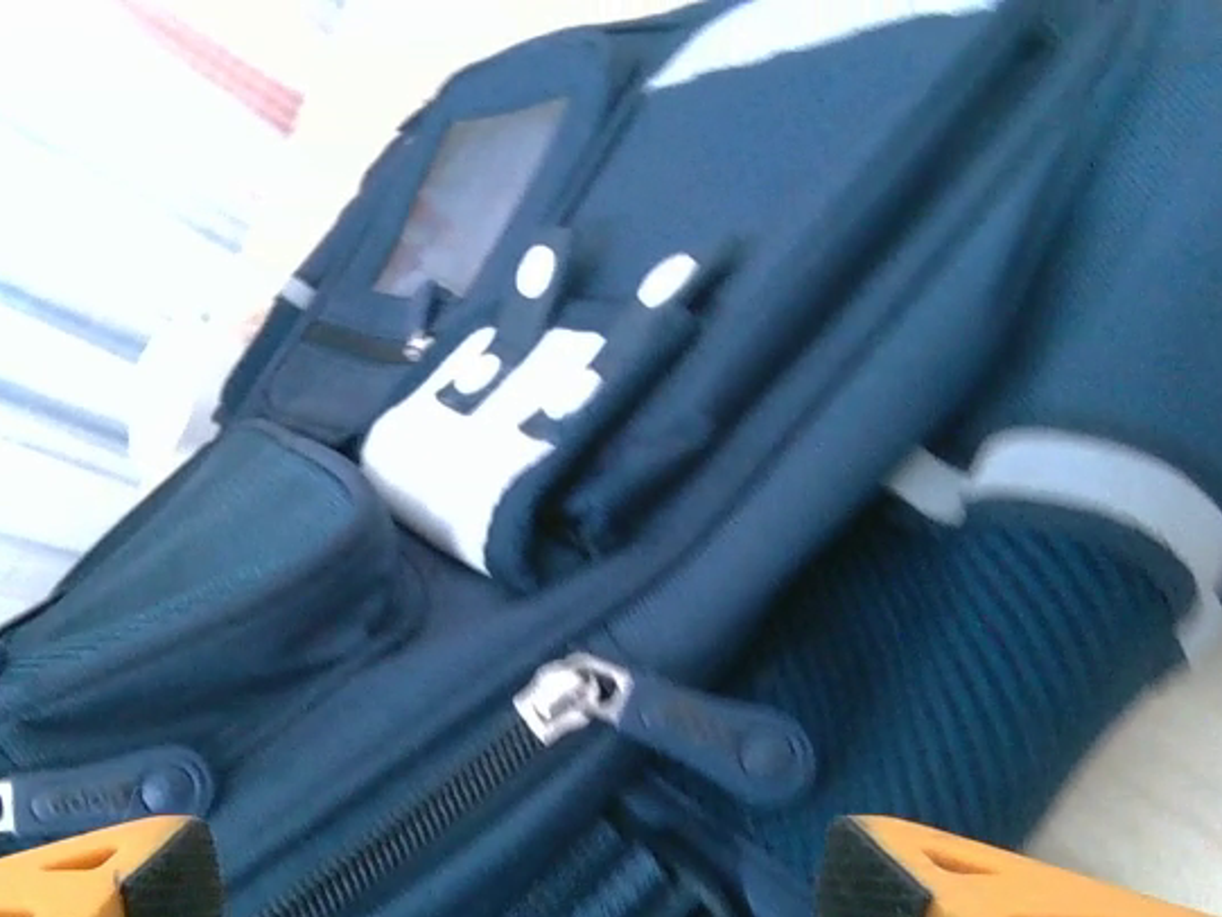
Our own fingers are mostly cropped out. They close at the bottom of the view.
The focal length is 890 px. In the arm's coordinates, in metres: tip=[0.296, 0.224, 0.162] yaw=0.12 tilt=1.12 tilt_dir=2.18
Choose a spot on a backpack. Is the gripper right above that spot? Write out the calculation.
Backpack: at (714, 468)
Spot straight below the gripper: (798, 902)
Error right in the picture ≈ -0.008 m
Error up in the picture ≈ 0.079 m
Picture right, in the arm's axes = (cos(yaw), sin(yaw)) = (cos(0.12), sin(0.12)) = (0.993, 0.120)
Picture up, in the arm's axes = (-sin(yaw), cos(yaw)) = (-0.120, 0.993)
Move = error right × picture right + error up × picture up = -0.008 × (0.993, 0.120) + 0.079 × (-0.120, 0.993) = (-0.017, 0.077) m
Goal = tip + move = (0.296, 0.224) + (-0.017, 0.077) = (0.279, 0.301) m
Length of the move = √((-0.017)² + 0.077²) = 0.079 m
Lined up (within 0.02 m)? 0.079 ≥ 0.02, so no
